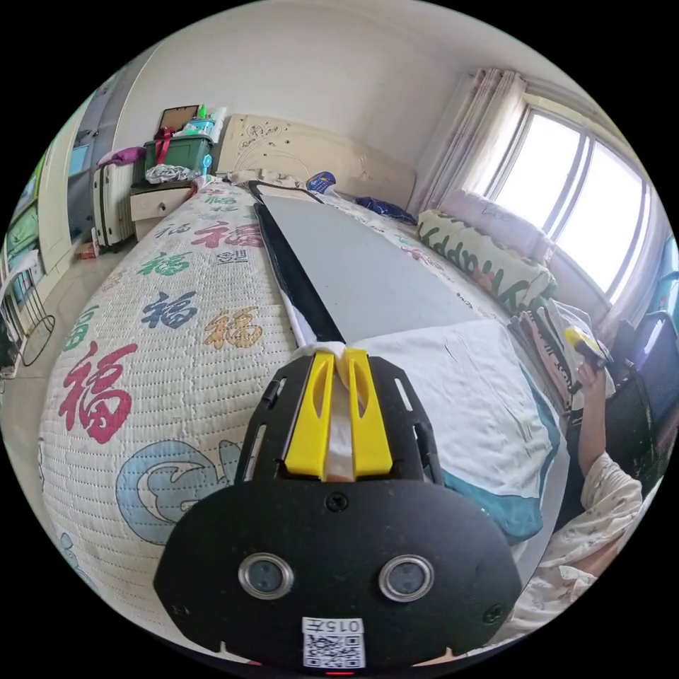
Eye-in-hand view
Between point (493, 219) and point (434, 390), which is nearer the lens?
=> Point (434, 390)
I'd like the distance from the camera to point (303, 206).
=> 1222 millimetres
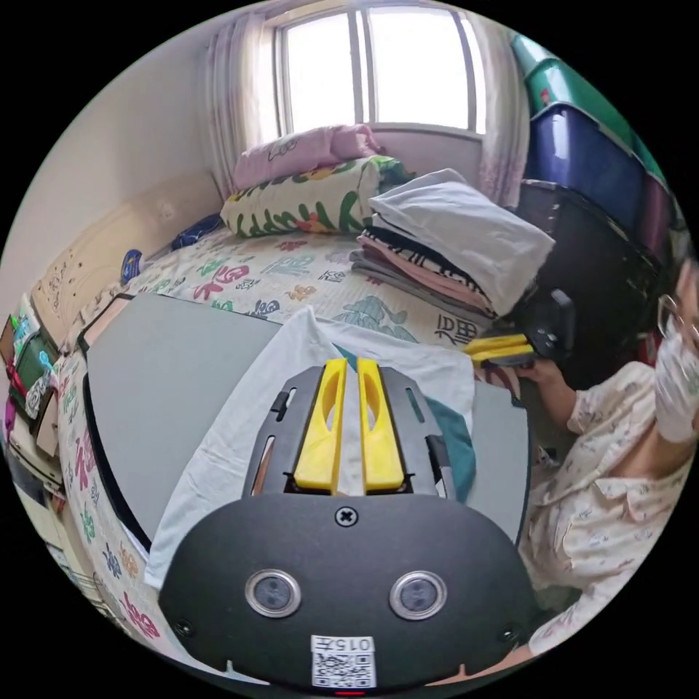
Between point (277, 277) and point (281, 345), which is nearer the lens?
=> Point (281, 345)
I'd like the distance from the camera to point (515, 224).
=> 447 millimetres
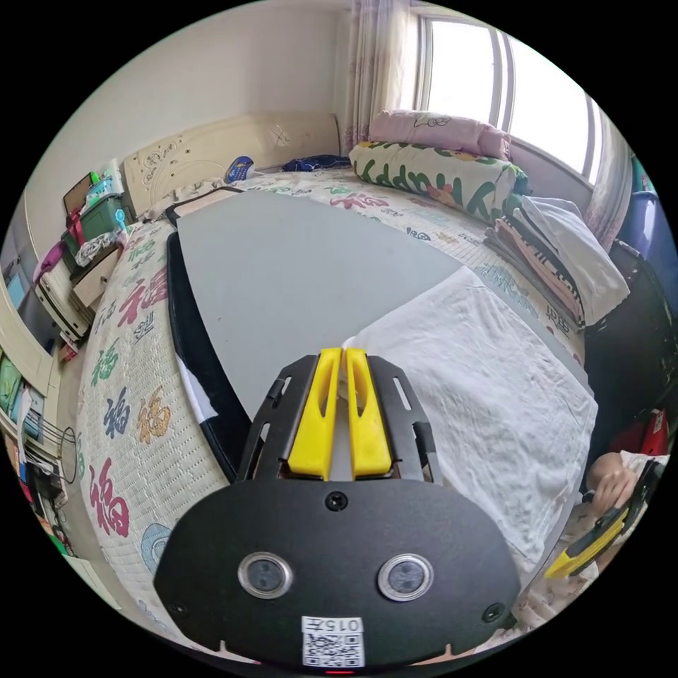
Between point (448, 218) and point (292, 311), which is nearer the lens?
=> Point (292, 311)
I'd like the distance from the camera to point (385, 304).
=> 422 millimetres
